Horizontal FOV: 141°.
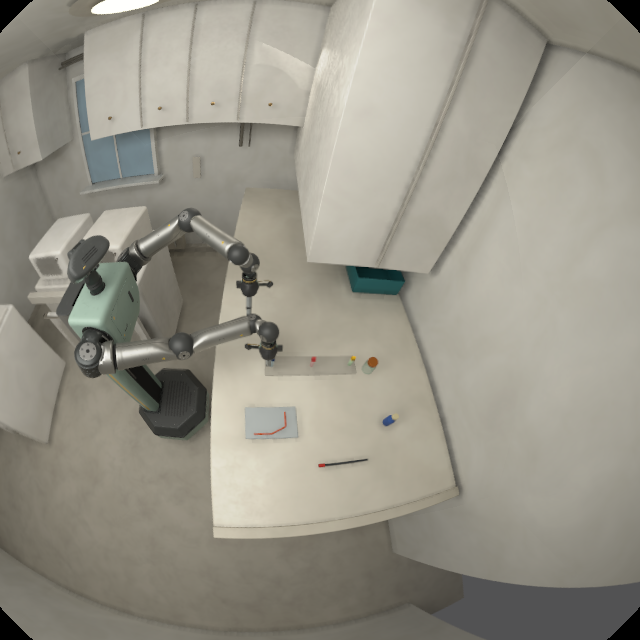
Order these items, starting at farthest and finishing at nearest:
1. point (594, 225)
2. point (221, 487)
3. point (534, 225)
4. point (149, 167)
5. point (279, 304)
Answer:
point (149, 167) > point (279, 304) > point (221, 487) > point (534, 225) > point (594, 225)

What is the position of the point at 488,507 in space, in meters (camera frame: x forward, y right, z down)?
(0.738, 0.725, 0.806)

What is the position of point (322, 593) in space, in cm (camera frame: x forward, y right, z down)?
(110.6, 1.8, 195.3)

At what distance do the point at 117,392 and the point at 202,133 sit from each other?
7.913ft

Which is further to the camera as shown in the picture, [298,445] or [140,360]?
[298,445]

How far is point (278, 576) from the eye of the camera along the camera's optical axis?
3.790 ft

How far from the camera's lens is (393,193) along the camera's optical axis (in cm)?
89.7

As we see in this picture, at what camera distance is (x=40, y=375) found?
1.231 m

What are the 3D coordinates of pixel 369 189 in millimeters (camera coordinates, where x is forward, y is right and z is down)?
(877, 186, -490)

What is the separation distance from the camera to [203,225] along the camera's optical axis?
0.827 metres

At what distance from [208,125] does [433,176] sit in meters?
2.069

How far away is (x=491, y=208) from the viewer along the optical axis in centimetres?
85.6

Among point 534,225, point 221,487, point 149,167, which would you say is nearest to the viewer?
point 534,225

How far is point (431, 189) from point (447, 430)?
112.2 centimetres

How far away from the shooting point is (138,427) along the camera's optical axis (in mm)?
1574

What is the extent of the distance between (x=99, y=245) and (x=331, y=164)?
816 mm

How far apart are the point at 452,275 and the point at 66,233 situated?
2.473 meters

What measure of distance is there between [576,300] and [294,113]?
192.8cm

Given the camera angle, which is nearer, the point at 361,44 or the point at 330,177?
the point at 361,44

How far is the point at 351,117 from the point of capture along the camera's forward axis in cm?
64.5

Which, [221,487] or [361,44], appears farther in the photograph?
[221,487]

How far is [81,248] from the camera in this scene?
0.525 m

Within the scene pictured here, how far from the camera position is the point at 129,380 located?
110.5 centimetres
